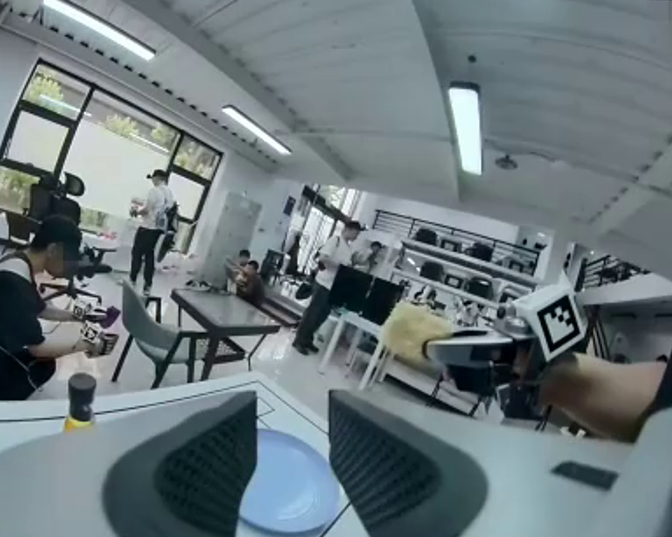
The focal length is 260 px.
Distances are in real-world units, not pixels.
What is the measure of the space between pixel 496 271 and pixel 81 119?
608.0 cm

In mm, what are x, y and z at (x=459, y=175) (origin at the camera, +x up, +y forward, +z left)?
(1210, 3337, -1656)

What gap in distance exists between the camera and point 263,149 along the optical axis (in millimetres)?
4631

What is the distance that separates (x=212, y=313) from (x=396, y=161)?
3331 mm

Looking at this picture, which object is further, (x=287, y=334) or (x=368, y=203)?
(x=368, y=203)

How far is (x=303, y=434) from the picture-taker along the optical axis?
0.61 m

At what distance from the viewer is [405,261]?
3933 mm

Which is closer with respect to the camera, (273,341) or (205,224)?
(273,341)

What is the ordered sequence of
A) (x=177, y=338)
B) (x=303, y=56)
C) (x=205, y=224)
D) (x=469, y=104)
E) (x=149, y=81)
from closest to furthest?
(x=177, y=338) → (x=469, y=104) → (x=303, y=56) → (x=149, y=81) → (x=205, y=224)

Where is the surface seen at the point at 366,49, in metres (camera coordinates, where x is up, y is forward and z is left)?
(1.751, 1.792, -0.309)

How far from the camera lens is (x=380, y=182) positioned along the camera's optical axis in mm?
4485

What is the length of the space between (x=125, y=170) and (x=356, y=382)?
4613 millimetres

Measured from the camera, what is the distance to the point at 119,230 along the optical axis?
3289 millimetres

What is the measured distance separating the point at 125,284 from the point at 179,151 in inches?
156.06

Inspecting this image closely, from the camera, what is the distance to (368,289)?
2964 mm

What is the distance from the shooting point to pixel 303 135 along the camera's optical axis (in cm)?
334.5

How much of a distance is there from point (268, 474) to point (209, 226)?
15.306 feet

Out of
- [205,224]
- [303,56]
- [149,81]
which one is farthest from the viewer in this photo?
[205,224]

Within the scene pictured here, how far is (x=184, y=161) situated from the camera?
4.05 m

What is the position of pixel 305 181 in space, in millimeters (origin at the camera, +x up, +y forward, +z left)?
(1625, 4728, 538)

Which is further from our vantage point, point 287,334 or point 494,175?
point 287,334

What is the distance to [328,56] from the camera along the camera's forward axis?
6.497 feet

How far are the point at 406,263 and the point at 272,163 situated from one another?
323.4cm
